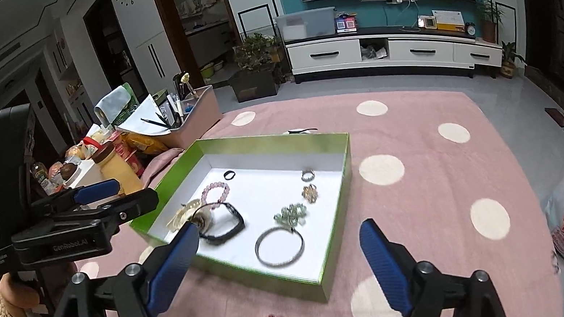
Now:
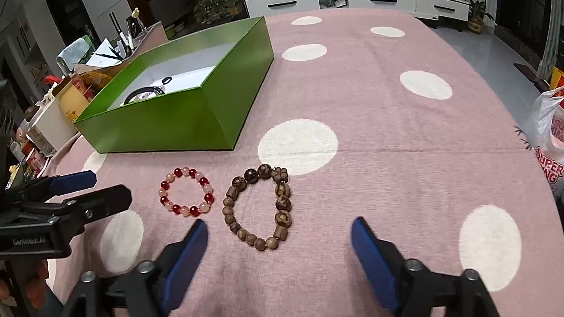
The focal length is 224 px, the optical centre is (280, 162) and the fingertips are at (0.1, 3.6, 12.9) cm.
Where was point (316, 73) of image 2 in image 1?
[399, 208]
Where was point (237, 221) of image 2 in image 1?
out of view
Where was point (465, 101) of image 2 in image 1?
[519, 234]
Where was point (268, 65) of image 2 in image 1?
[348, 187]
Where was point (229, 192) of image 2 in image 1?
out of view
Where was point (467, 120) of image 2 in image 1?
[518, 262]
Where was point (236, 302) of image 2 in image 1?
out of view
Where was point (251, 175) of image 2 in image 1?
out of view
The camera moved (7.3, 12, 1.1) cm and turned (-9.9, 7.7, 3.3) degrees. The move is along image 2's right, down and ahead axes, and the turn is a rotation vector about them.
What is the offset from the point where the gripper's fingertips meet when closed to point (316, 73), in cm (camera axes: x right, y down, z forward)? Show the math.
In image 1: (399, 208)
Lens distortion: too large to triangulate
Estimated depth ~ 27.2 cm
Right of the camera ~ 4.7 cm
Down from the camera ~ -11.5 cm
From the fingertips = (right, down, depth) - fingertips = (4.7, -11.5, 27.2) - (0.1, 3.6, 12.9) = (4.6, -15.1, 14.3) cm
Between the fingers? no
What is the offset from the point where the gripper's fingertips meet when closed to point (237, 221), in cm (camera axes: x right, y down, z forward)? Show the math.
In image 1: out of view, so can't triangulate
Estimated depth ~ 16.2 cm
Right of the camera ~ -3.3 cm
Down from the camera ~ 4.4 cm
From the fingertips = (right, down, depth) - fingertips = (-3.3, 4.4, 16.2) - (0.1, 3.6, 12.9) = (-3.4, 0.8, 3.3) cm
Between the fingers? no
